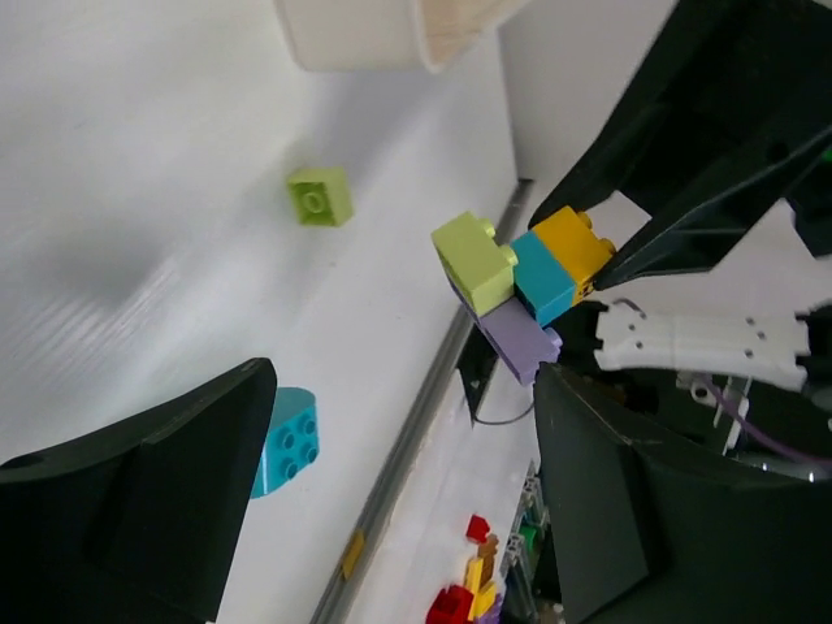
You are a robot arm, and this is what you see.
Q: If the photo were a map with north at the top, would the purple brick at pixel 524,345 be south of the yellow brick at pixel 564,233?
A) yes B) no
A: A
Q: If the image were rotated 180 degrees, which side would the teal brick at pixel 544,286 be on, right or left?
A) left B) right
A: A
